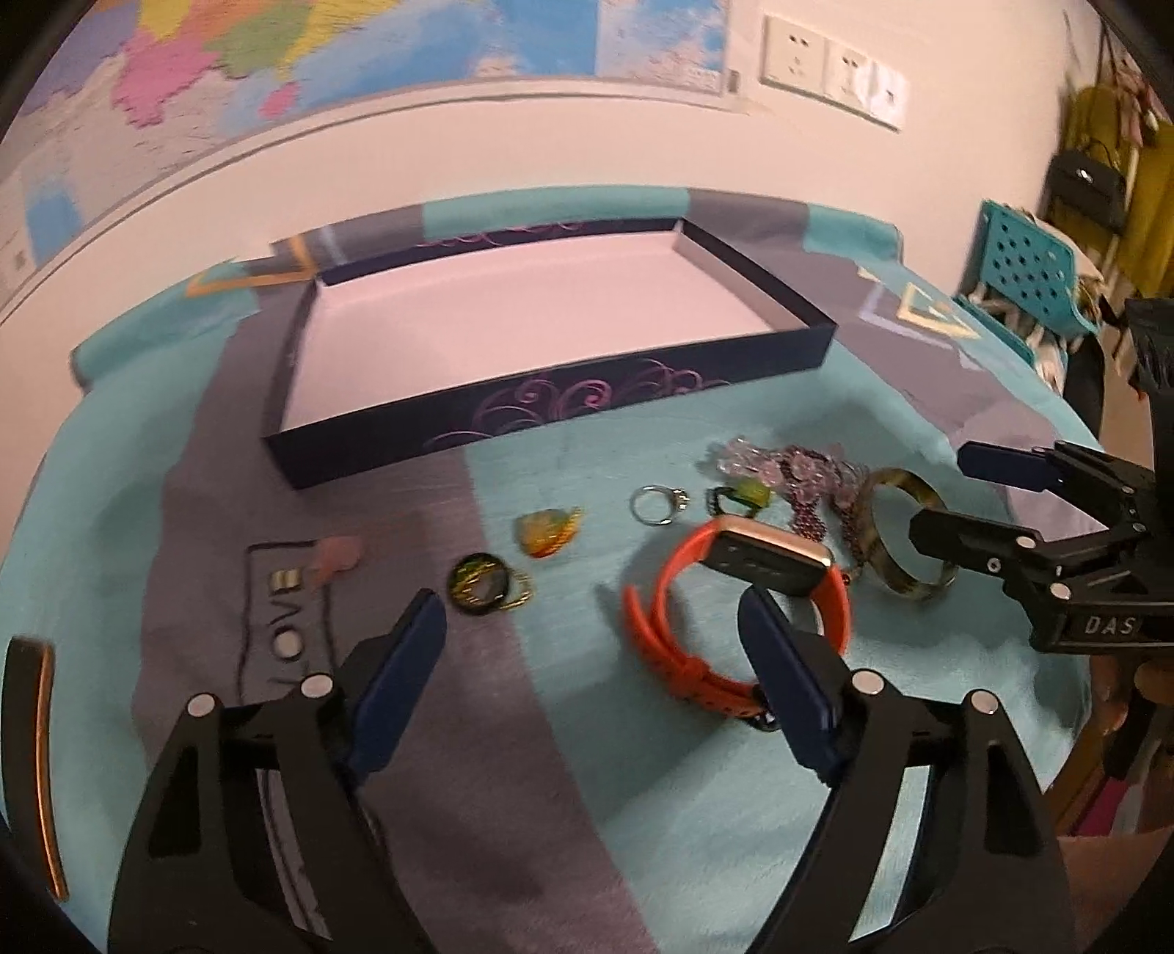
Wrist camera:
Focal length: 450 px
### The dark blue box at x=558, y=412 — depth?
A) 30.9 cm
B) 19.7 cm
B

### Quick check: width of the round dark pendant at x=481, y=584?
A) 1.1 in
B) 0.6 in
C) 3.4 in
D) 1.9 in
A

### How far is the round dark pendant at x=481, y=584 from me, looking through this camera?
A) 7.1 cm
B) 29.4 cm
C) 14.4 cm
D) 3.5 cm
C

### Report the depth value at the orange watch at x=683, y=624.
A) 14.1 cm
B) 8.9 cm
A

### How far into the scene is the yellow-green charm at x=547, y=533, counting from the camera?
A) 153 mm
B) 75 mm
A

